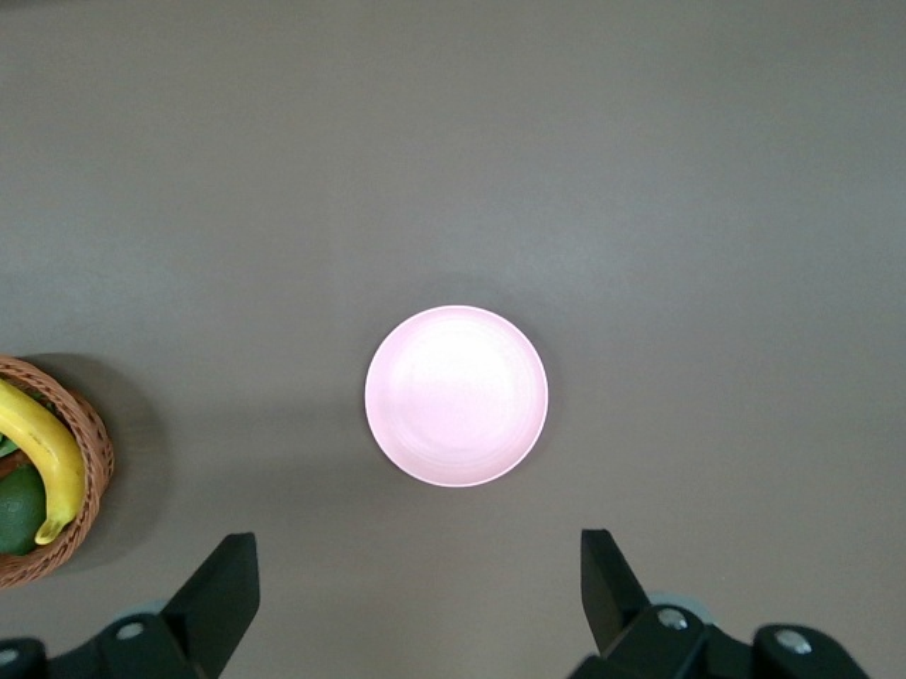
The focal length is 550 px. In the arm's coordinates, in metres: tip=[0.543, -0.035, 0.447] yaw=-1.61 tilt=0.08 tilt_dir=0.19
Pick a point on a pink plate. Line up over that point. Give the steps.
Pink plate: at (456, 398)
Spot straight below the gripper: (451, 381)
Gap right in the image: about 0.006 m
Gap up in the image: about -0.018 m
Image right, in the arm's axes = (cos(yaw), sin(yaw)) = (cos(-1.61), sin(-1.61)) = (-0.039, -0.999)
Image up, in the arm's axes = (-sin(yaw), cos(yaw)) = (0.999, -0.039)
Move = gap right * image right + gap up * image up = 0.006 * (-0.039, -0.999) + (-0.018) * (0.999, -0.039) = (-0.018, -0.005) m
New position = tip + move = (0.543, -0.035) + (-0.018, -0.005) = (0.525, -0.040) m
Length of the move = sqrt((-0.018)^2 + (-0.005)^2) = 0.019 m
Lined up before the move (within 0.02 m)? 0.019 < 0.02, so yes
